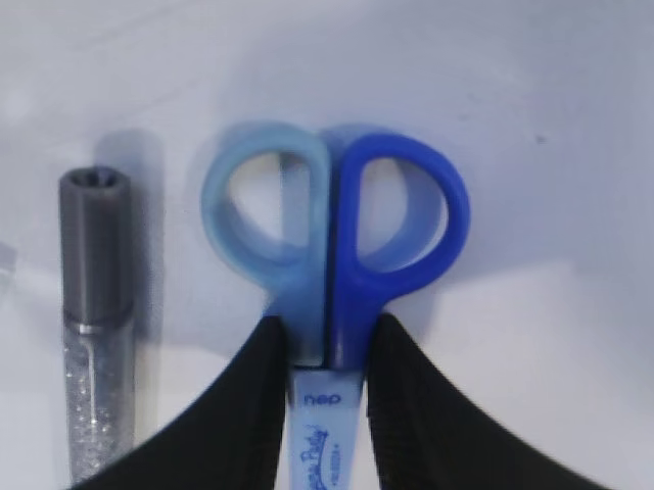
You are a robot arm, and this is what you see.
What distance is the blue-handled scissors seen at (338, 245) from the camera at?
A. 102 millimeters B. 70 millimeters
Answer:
A
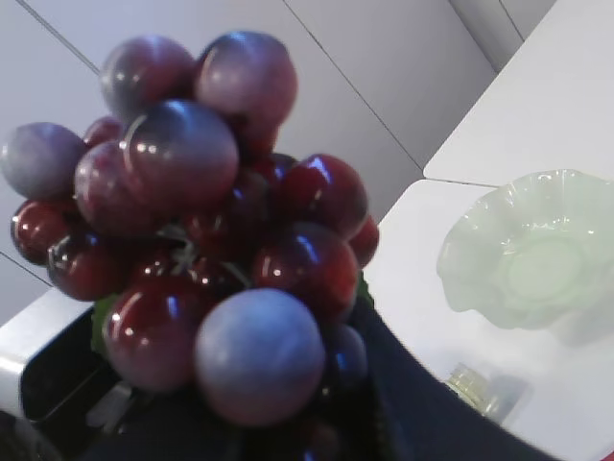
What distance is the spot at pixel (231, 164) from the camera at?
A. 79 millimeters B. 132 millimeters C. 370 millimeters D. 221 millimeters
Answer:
A
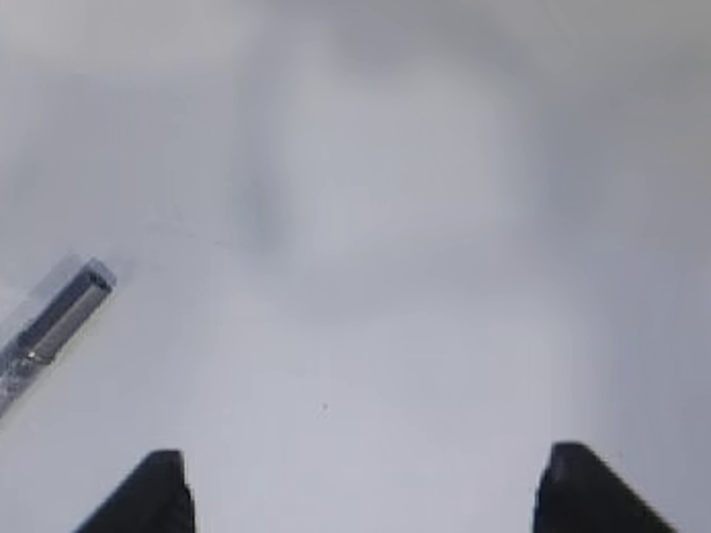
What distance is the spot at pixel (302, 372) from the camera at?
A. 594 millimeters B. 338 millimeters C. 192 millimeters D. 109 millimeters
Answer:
B
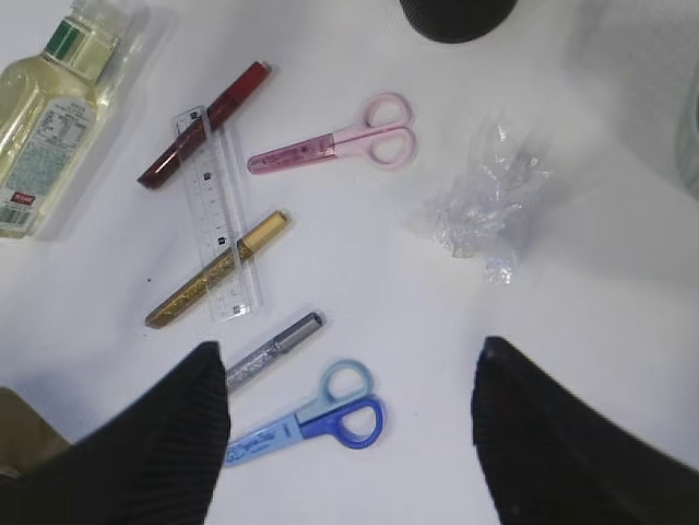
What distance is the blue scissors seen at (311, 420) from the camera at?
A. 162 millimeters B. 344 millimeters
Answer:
B
